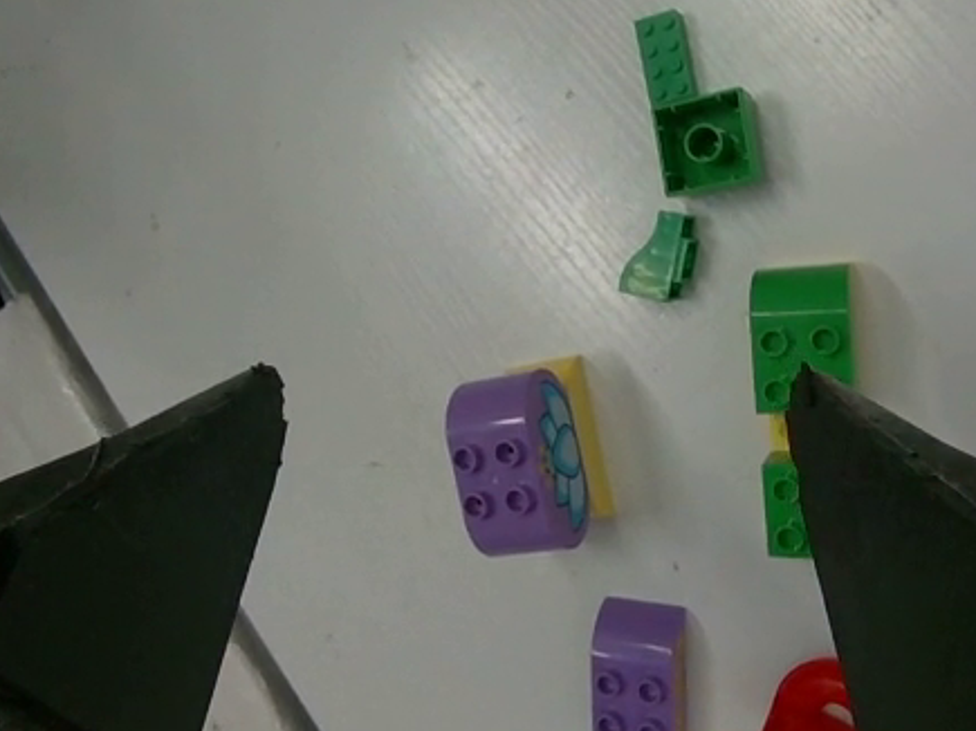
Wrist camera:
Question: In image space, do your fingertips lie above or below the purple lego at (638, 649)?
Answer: above

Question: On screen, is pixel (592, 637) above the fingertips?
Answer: no

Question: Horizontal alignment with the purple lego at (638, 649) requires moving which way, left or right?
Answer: right

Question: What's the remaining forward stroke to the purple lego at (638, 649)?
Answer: about 0.8 inches

